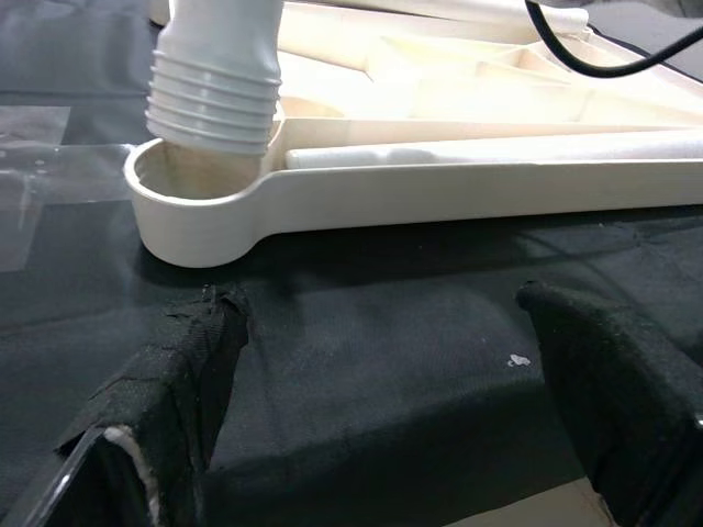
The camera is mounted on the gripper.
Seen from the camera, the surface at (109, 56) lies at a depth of 32 cm.
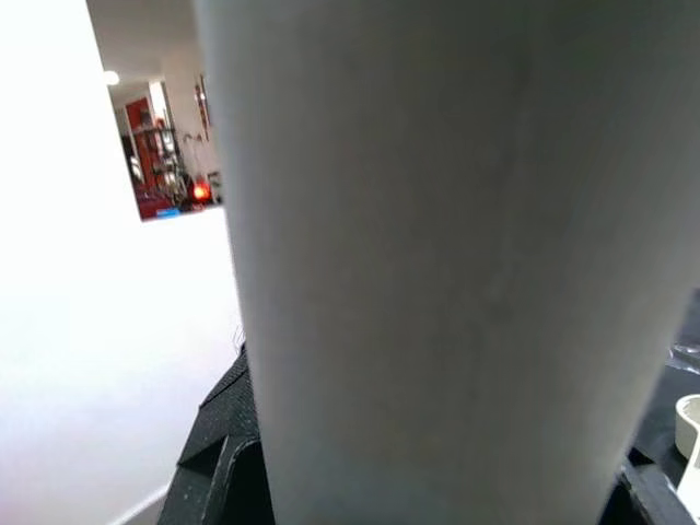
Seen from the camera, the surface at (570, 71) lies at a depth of 4 cm.
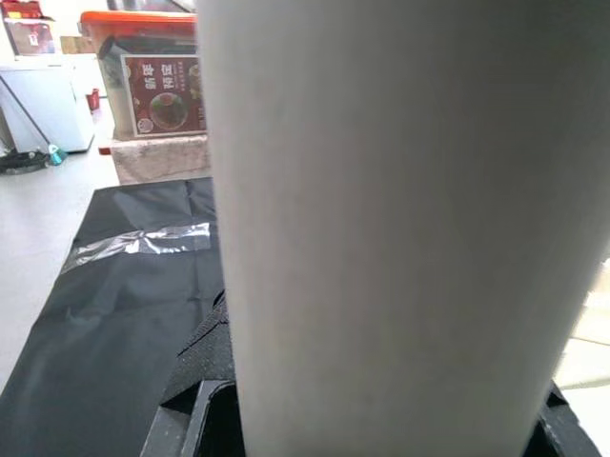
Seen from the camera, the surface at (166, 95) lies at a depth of 96 cm.
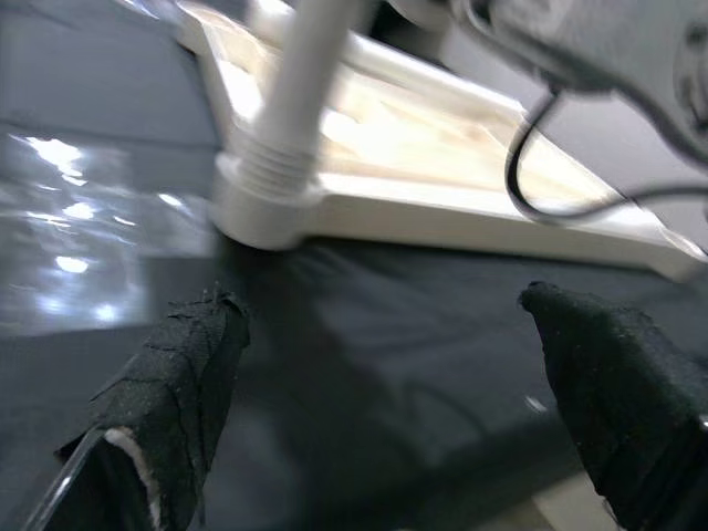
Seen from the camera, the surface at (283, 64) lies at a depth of 20 cm.
